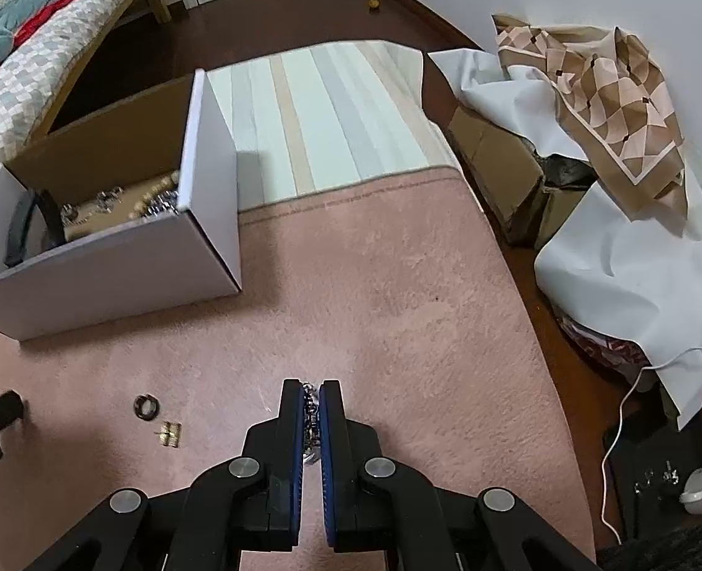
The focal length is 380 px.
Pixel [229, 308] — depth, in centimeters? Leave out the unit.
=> 19.2
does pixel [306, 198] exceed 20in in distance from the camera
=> No.
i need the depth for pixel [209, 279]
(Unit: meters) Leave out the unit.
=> 0.178
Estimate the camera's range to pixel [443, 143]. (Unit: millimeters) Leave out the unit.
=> 248
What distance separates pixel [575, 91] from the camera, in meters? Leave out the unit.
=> 0.562
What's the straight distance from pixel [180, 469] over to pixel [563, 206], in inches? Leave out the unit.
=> 24.1
